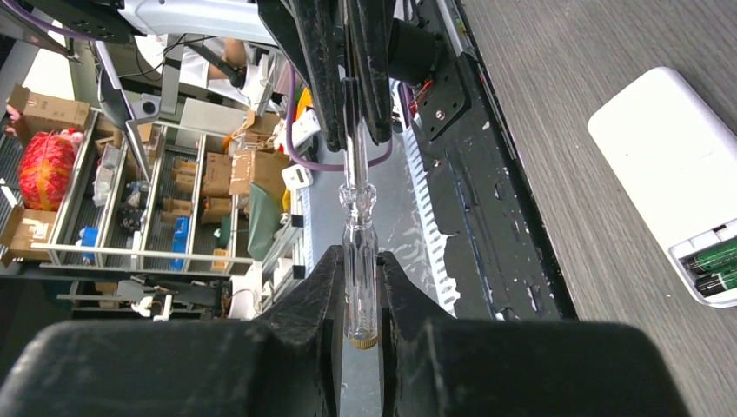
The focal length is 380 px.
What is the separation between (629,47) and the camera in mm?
251

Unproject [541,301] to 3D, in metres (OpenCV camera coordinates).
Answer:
(0.130, 0.070, 0.283)

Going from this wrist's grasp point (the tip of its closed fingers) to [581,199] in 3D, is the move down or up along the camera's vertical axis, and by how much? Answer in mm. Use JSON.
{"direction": "up", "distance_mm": 24}

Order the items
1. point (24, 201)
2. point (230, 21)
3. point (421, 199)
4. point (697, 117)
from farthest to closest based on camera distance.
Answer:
point (24, 201)
point (421, 199)
point (230, 21)
point (697, 117)

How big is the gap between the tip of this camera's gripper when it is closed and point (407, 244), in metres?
0.30

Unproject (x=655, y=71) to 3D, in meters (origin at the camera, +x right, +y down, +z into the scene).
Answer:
(0.168, -0.082, 0.219)

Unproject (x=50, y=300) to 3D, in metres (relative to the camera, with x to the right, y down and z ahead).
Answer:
(-2.924, 0.827, 3.399)

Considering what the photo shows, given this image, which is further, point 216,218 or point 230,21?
point 216,218

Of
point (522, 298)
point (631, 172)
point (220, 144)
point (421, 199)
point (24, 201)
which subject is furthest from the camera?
point (220, 144)

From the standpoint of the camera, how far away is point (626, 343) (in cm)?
3.4

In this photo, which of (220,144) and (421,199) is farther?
(220,144)

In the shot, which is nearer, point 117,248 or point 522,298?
point 522,298

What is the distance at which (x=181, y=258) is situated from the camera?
362.2 centimetres

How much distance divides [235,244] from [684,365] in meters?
3.96

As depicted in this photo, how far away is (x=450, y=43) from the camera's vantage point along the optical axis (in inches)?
16.63

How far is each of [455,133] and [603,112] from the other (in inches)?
6.68

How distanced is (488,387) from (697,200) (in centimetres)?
23.0

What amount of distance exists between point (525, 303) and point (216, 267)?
3.97 m

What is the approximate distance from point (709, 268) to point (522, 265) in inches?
4.95

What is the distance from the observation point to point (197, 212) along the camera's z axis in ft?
13.12

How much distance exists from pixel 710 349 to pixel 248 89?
1438 mm

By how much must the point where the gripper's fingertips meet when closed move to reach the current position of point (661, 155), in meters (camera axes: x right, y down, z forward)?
(0.167, -0.047, 0.060)

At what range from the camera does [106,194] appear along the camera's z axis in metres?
3.59

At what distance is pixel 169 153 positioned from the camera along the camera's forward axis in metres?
4.33

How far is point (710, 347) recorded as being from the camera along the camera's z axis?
0.19 m

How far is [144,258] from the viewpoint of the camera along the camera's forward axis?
360.1cm

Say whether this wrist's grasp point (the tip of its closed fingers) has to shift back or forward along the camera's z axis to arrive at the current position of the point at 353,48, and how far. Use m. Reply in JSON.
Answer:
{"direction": "back", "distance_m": 0.043}
